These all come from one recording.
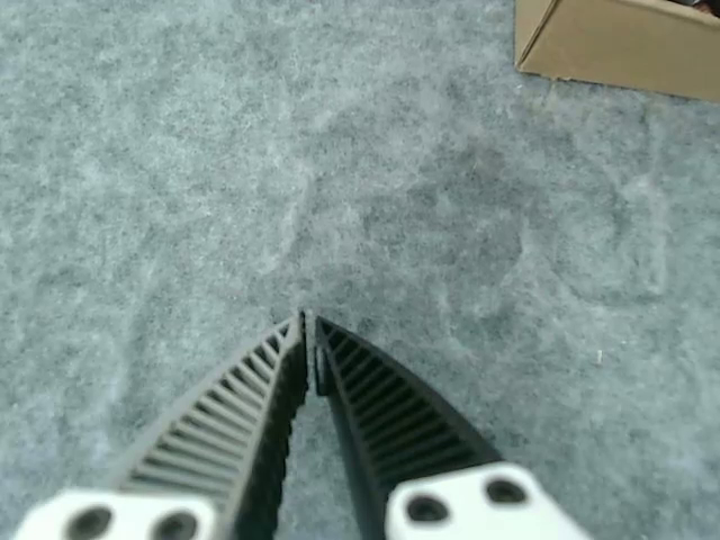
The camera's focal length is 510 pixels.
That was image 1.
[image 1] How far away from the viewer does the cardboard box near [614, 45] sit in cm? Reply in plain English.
About 15.9 cm from the camera.
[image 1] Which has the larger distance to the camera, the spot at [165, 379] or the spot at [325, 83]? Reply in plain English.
I think the spot at [325, 83].
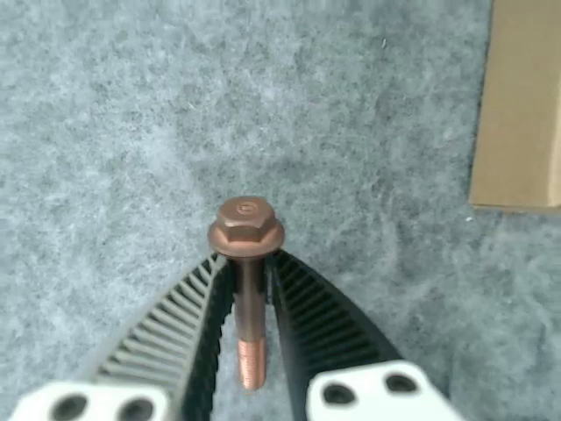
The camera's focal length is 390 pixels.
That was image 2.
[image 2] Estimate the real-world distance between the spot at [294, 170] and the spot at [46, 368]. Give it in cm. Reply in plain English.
Looks like 11.2 cm.
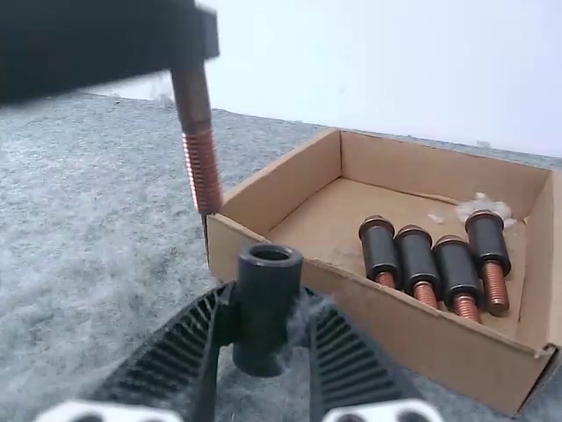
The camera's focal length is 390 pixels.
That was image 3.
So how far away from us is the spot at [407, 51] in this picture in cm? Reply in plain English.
Estimated at 35.3 cm.
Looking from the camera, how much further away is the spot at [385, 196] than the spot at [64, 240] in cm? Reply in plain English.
by 5.3 cm
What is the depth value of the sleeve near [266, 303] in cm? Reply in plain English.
10.9 cm or so.
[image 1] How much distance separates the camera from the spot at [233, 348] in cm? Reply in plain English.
About 14.1 cm from the camera.
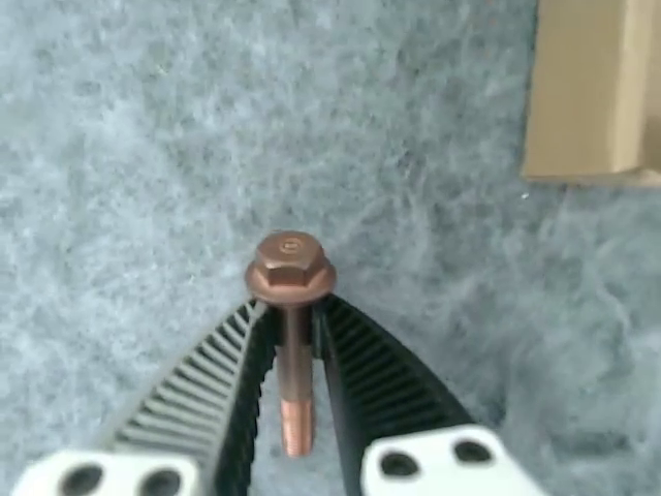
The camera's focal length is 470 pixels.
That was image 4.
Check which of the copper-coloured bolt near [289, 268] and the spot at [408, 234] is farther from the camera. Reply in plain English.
The spot at [408, 234] lies farther out.
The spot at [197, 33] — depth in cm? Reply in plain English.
The spot at [197, 33] sits about 12.4 cm away.
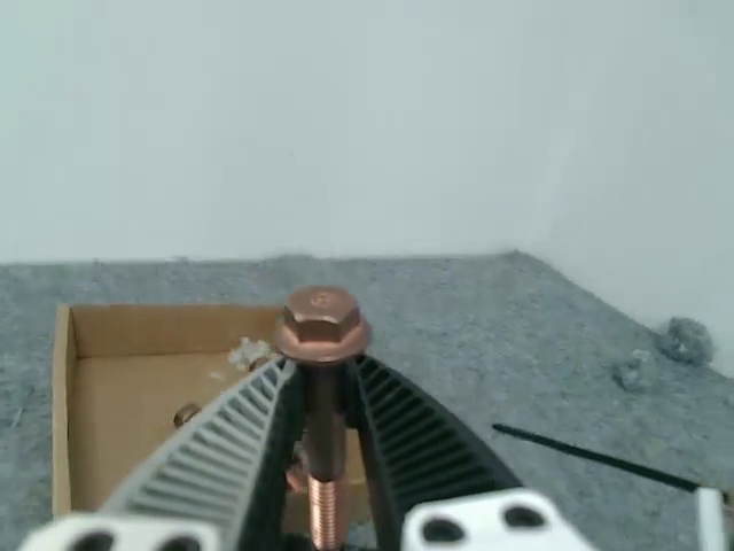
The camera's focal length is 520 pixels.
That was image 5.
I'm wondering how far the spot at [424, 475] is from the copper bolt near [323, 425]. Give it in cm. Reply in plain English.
Around 4.7 cm.
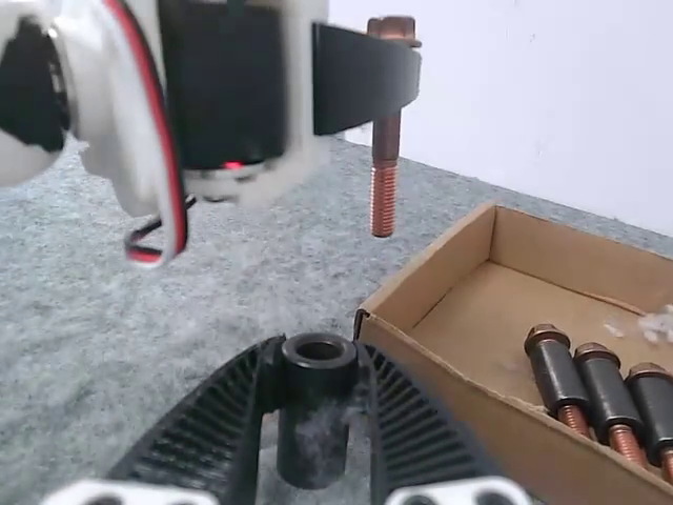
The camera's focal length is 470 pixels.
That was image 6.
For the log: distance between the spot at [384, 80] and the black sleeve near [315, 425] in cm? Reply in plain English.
roughly 8.6 cm
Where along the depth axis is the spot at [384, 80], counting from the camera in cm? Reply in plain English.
11.9 cm, roughly.
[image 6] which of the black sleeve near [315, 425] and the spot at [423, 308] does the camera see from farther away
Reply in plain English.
Probably the spot at [423, 308].
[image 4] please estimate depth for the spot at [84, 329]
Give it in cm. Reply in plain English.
Around 13.1 cm.
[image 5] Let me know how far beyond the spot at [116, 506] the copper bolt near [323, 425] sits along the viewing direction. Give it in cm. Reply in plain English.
5.1 cm, approximately.
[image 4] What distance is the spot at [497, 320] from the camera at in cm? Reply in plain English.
13.4 cm from the camera.
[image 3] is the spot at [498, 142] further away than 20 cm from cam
Yes.
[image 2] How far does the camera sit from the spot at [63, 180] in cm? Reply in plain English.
The depth is 13.6 cm.
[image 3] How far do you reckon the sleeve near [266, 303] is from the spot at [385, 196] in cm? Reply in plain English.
Approximately 20.9 cm.
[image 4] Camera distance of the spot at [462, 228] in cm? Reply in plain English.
The depth is 13.1 cm.
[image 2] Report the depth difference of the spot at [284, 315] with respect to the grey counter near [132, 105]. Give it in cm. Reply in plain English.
Something like -3.8 cm.
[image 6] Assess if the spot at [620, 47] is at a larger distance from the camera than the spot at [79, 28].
Yes.
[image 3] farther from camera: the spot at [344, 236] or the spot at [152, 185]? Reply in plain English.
The spot at [152, 185], it's more distant.
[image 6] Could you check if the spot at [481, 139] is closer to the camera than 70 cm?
Yes.
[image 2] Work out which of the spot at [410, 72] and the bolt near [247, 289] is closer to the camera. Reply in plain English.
Going with the bolt near [247, 289].
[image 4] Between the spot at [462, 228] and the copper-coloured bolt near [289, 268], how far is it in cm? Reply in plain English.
5.3 cm or so.
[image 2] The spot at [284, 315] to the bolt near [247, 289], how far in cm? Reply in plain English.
About 2.3 cm.
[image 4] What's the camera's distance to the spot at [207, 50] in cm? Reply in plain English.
Estimated at 12.4 cm.
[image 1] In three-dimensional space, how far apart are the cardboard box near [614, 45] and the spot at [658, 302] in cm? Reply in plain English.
8.0 cm
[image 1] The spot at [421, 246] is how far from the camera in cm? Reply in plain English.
15.2 cm, roughly.
